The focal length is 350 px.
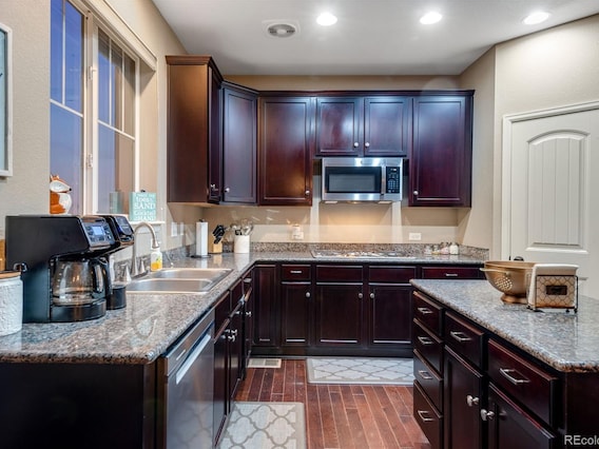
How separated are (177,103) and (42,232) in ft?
6.46

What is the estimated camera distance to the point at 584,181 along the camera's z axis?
2.75 metres

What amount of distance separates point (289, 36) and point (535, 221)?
8.49 feet

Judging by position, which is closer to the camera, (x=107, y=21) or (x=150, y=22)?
(x=107, y=21)

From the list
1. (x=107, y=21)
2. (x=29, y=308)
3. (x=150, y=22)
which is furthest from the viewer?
(x=150, y=22)

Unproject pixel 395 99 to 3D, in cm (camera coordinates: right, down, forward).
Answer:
(96, -125, 355)

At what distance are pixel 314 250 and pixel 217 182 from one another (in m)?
1.32

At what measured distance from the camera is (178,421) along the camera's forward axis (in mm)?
1166

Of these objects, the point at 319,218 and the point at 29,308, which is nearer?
the point at 29,308

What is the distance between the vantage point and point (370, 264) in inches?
128

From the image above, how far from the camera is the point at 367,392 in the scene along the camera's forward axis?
2.65 meters

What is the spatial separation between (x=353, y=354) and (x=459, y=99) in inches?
106

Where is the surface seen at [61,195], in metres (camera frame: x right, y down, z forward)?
(-1.05, -0.13, 1.56)

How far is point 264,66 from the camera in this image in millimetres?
3644

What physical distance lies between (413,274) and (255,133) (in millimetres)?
2038

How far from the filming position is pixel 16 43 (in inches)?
50.2

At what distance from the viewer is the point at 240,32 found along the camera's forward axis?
9.68 feet

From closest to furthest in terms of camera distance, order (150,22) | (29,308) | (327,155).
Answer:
(29,308) → (150,22) → (327,155)

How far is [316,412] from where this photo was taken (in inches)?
92.7

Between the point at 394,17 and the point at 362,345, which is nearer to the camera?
the point at 394,17

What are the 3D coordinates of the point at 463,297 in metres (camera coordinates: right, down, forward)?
(0.77, 0.34, 1.68)

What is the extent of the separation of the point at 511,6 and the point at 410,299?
2421 millimetres

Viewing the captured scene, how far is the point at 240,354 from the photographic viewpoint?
251 centimetres
